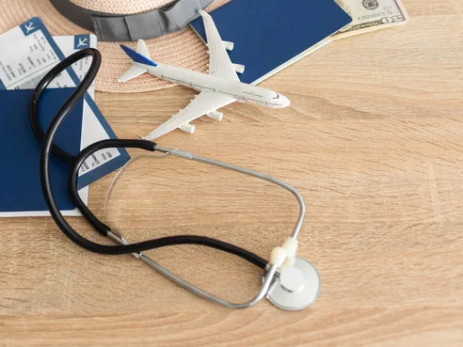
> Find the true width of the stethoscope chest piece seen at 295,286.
0.041 m.
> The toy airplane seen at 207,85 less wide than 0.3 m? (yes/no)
Yes.
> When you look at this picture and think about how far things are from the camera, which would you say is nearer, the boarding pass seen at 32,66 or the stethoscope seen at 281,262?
The stethoscope.
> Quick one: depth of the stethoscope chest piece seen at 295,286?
0.638 m.
